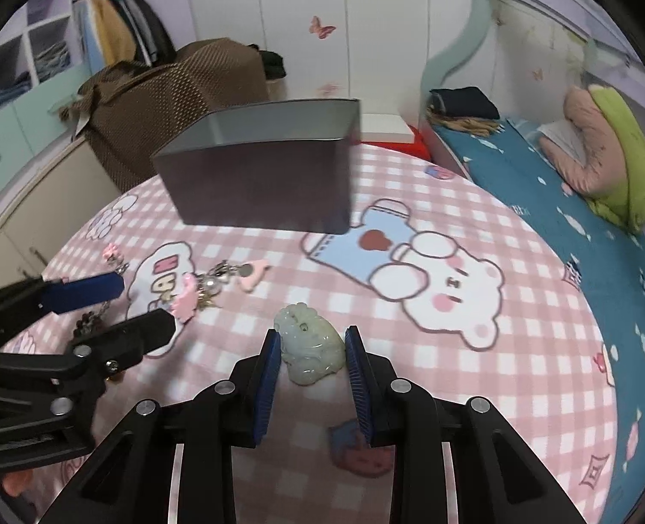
Query: What is the distance between the camera and pixel (352, 320)?
Result: 14 cm
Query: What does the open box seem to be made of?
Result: Grey metal
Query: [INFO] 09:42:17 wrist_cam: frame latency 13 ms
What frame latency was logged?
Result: The logged frame latency was 13 ms.
Query: Estimate how far from the lens the open grey tin box near (267, 169) is.
Result: 15 cm
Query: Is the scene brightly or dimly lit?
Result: Brightly lit
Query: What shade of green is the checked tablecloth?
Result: The checked tablecloth isn't green; it's pink and white.
